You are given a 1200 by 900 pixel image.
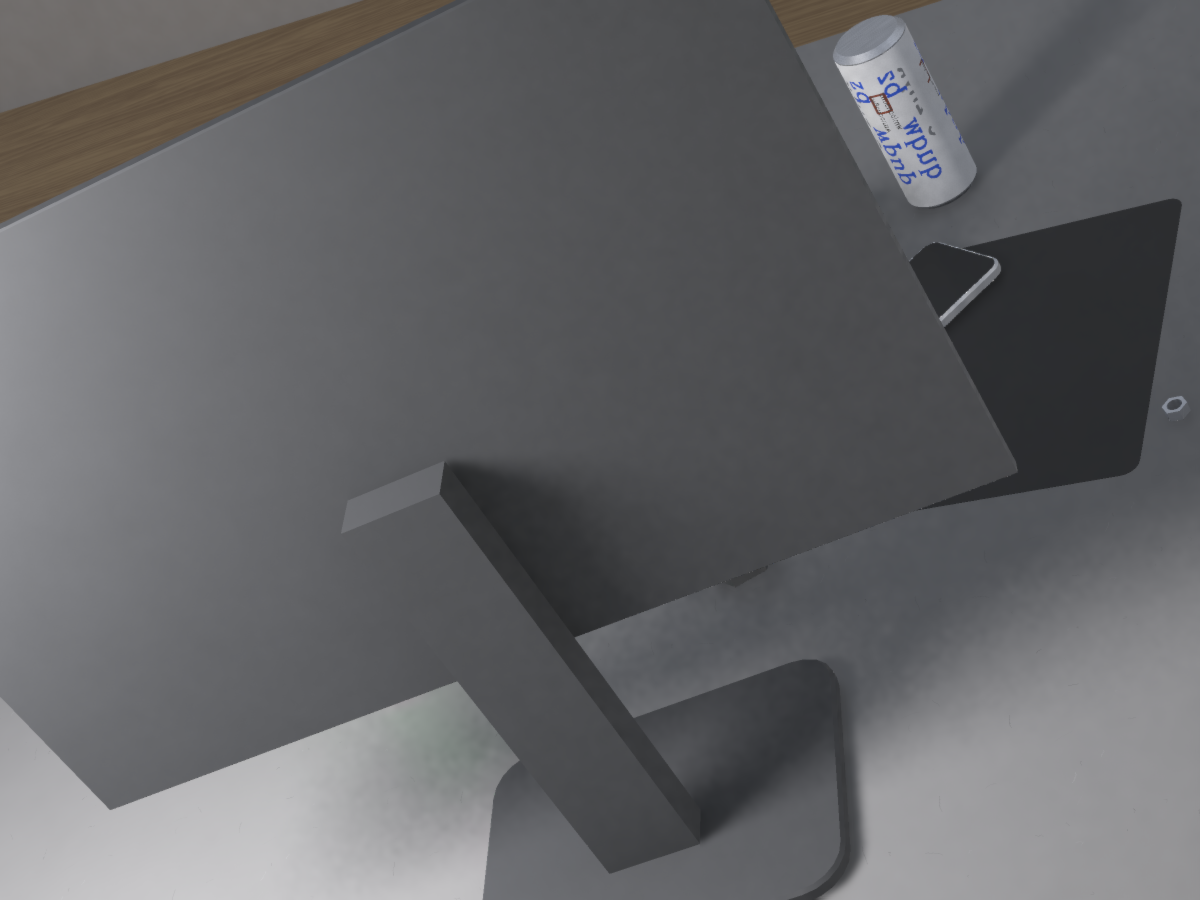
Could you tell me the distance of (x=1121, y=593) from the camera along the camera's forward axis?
114.8 cm

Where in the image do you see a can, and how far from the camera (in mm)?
(905, 111), 1462 mm

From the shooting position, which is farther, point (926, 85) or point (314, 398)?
point (926, 85)

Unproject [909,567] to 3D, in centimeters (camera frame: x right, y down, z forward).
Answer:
(17.9, 6.8, 124.8)

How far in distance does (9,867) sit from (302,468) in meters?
0.588

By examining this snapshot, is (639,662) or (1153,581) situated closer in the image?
(1153,581)

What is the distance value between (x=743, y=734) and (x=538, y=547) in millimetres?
206

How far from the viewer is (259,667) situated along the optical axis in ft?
3.679

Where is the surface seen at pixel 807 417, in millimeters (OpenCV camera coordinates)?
(97, -15, 1007)

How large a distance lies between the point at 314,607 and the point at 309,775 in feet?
1.070

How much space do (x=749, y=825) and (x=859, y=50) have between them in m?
0.564

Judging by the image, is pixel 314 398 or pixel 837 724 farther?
pixel 837 724

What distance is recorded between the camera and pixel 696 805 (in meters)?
1.168

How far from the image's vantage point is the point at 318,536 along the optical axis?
1064 millimetres

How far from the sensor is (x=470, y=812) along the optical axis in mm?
1282

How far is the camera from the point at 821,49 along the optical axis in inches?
69.90

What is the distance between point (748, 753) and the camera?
1185 mm

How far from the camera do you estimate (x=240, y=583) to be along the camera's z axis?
1.085 meters
